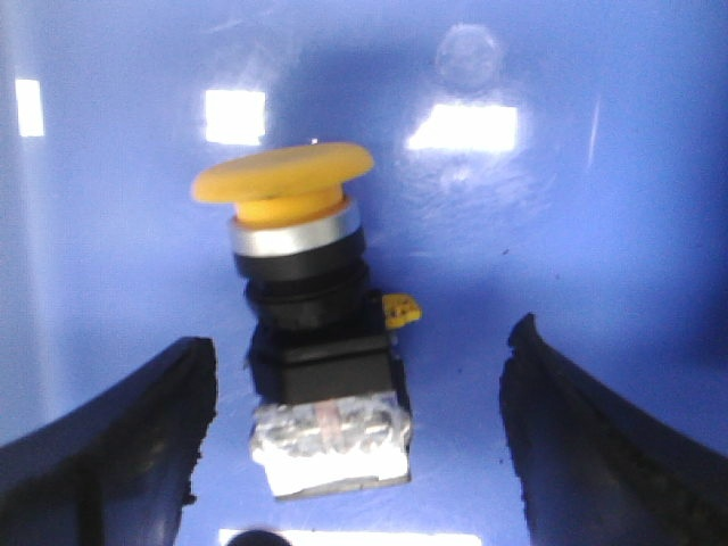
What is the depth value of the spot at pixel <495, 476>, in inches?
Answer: 6.4 inches
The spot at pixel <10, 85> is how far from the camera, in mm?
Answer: 134 millimeters
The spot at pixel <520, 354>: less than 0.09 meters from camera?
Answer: no
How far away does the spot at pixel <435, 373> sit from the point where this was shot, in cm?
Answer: 15.5 centimeters
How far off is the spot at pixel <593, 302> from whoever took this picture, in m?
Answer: 0.149 meters
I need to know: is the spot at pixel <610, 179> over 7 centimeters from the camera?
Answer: yes
